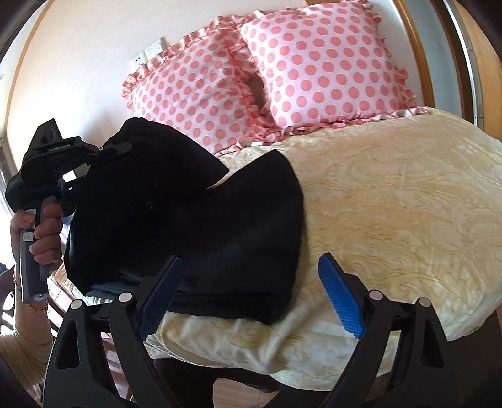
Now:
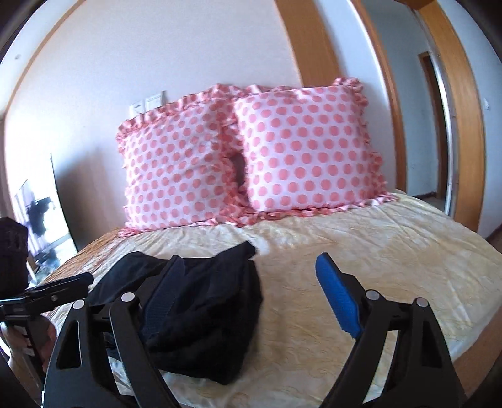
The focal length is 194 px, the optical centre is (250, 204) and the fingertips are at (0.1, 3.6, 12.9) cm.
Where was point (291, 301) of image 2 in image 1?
[342, 202]
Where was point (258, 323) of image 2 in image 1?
[306, 231]
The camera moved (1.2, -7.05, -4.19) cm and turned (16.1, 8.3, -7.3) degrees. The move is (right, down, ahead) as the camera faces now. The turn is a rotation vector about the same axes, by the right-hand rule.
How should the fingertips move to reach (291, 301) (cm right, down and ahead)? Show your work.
In image 1: (342, 202)
Lens distortion: too large to triangulate
Depth ≈ 24.1 cm
Right of the camera ≈ 5.6 cm
Down from the camera ≈ 13.4 cm
Offset = (right, down, depth) − fingertips = (5.6, 13.4, 24.1) − (0.1, 3.6, 12.9) = (5.5, 9.8, 11.2) cm
Between the fingers? no
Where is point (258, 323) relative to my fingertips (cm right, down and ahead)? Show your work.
In image 1: (306, 231)
Lens distortion: too large to triangulate
Depth ≈ 21.3 cm
Right of the camera ≈ 0.9 cm
Down from the camera ≈ 15.2 cm
Offset = (right, down, depth) − fingertips = (0.9, 15.2, 21.3) − (0.1, 3.6, 12.9) = (0.8, 11.6, 8.4) cm
Between the fingers? no
